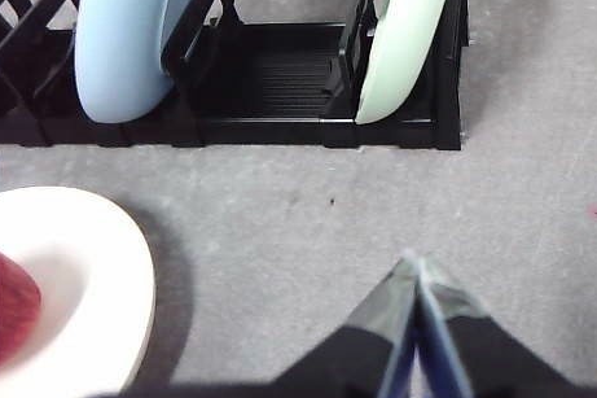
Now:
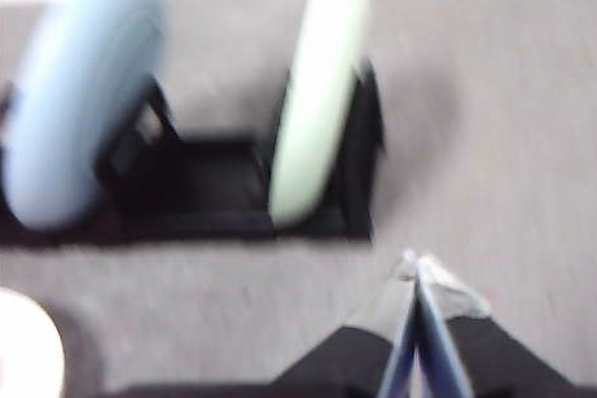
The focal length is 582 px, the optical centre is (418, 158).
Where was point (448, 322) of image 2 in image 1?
on the gripper
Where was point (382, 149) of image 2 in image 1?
[469, 49]
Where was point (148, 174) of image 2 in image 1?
[220, 67]
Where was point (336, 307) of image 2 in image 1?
[426, 216]
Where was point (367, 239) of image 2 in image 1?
[457, 146]
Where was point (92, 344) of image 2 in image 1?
[176, 243]
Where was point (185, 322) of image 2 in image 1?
[269, 225]
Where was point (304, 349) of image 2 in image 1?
[396, 260]
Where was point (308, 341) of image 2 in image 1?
[399, 252]
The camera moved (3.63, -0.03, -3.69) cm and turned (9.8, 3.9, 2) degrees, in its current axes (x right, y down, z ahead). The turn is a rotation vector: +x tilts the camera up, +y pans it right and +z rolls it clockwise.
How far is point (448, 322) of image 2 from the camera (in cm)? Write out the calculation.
Match in image 1: it moves with the camera, so can't triangulate
Depth by eye ≈ 9.7 cm
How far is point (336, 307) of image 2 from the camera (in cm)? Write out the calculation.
Match in image 1: (426, 216)
Lens distortion: small
Without the rotation = (426, 216) rotated by (-9.8, -3.9, -2) degrees = (390, 320)
Shift in x = 390 − 336 = 54 px
Pixels from centre = 390 − 418 = -28 px
Depth = (focal length × move right − pixels from centre × move ahead) / shift = (582 × 3.63 − (-28) × (-3.69)) / 54 = (2112.66 − 103.32) / 54 = 2009.34 / 54 = 37.2 cm
